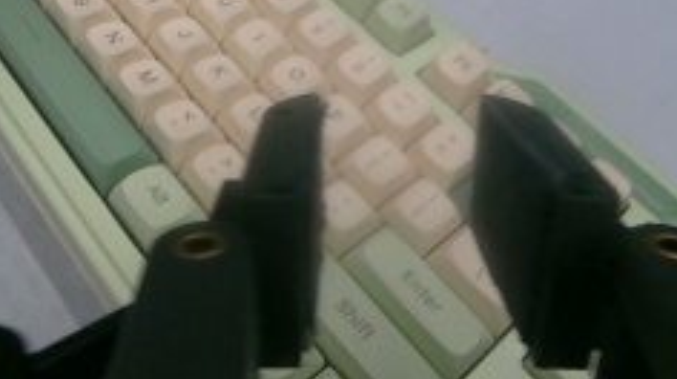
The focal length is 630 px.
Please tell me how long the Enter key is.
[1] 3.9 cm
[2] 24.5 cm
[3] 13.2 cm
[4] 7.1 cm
1

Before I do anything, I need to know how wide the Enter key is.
1.5 cm

